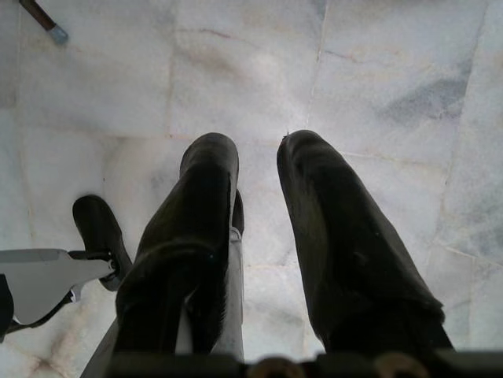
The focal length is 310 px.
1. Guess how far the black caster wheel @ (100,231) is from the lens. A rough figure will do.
590 mm.
